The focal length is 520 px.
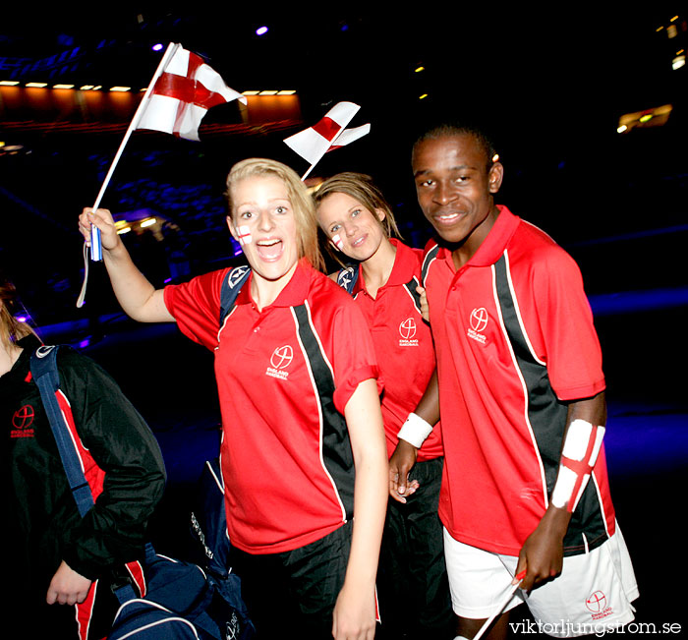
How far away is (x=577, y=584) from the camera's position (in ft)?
6.11

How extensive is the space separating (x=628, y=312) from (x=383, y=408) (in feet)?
27.4

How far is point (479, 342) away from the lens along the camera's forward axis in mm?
1879

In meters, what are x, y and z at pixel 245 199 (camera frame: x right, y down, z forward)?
(-0.37, -0.46, 1.97)

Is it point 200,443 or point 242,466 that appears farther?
point 200,443

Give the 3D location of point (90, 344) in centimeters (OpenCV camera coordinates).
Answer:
(-594, 58, 1226)

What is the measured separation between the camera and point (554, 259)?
5.43ft

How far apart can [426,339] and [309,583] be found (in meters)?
1.26

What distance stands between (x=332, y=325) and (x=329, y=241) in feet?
5.09

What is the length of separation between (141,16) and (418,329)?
13769 mm

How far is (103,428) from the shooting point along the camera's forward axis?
5.71ft

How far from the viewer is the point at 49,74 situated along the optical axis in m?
15.5

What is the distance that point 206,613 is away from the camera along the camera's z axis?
202 centimetres

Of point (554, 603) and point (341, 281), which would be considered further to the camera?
point (341, 281)

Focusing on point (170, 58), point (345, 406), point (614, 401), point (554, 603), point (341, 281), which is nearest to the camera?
point (345, 406)

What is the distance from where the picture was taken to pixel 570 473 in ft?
5.47

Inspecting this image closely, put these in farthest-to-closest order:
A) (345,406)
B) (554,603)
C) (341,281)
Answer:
(341,281)
(554,603)
(345,406)

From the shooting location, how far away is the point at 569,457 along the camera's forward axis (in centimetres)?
167

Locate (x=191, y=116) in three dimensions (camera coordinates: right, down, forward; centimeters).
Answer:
(-72, -96, 247)

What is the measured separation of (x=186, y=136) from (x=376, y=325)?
1.33 meters

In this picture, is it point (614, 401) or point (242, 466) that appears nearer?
point (242, 466)

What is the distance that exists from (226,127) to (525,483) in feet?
67.8

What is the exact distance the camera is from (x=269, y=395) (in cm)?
175
